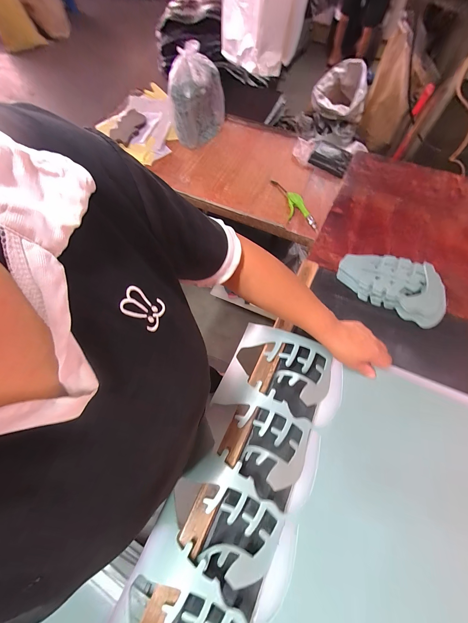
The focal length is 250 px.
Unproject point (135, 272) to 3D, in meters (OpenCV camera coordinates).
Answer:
(-0.081, -0.032, 0.207)

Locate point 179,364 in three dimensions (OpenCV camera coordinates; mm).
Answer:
(-53, 51, 243)

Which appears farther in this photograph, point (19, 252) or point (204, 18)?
point (204, 18)

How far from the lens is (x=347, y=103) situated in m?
1.89

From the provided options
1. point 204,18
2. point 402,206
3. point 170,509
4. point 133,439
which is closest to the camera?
point 133,439

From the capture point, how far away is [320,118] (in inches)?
73.34

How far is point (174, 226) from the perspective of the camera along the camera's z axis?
247 mm

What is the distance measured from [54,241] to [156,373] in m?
0.12

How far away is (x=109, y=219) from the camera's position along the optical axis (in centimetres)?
18.4

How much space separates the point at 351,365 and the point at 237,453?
0.23 metres

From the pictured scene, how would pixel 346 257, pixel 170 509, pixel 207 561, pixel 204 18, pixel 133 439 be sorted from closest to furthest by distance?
pixel 133 439
pixel 207 561
pixel 170 509
pixel 346 257
pixel 204 18

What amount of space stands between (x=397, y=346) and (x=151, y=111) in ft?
4.26

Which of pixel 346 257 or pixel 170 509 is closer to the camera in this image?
pixel 170 509

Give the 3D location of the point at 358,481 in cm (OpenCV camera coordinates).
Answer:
(20.9, 28.7, 42.3)

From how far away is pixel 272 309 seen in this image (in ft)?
1.26

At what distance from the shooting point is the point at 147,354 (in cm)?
21.4

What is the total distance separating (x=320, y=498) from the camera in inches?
17.16

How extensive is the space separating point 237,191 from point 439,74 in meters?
1.98

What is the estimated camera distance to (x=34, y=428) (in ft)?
0.52

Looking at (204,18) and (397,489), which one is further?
(204,18)

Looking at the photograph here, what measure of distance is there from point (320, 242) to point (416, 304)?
23.1 centimetres

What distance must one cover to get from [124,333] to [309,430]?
13.27 inches

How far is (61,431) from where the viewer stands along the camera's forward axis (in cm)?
17.1
